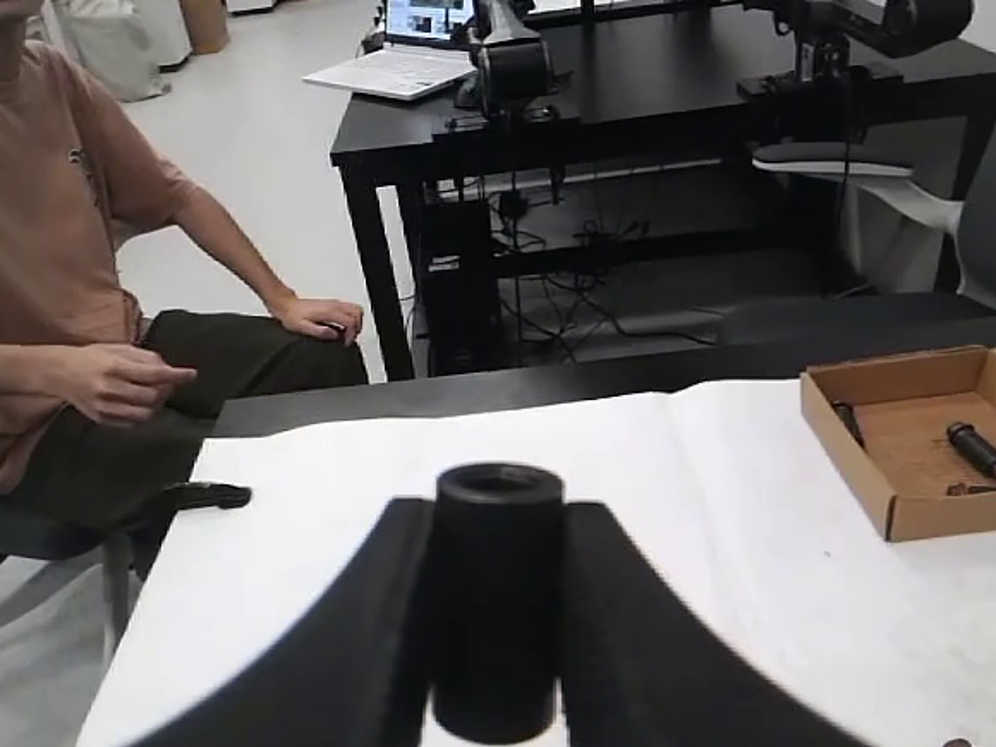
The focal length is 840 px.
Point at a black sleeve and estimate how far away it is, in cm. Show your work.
Pixel: (497, 603)
Edges: (487, 744), (500, 464)
Size in the image = √((500 − 487)² + (744 − 464)²) = 280 px
Actual size ≈ 3.5 cm
Distance = focal length × actual size ÷ size in the image = 840 × 3.5 ÷ 280 = 10.5 cm
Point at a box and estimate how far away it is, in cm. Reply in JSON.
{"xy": [866, 476], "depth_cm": 58.7}
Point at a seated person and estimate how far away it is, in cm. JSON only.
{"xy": [42, 251], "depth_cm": 116.2}
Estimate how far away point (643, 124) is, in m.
1.44
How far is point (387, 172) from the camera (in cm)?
146.0
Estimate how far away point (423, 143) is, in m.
1.44
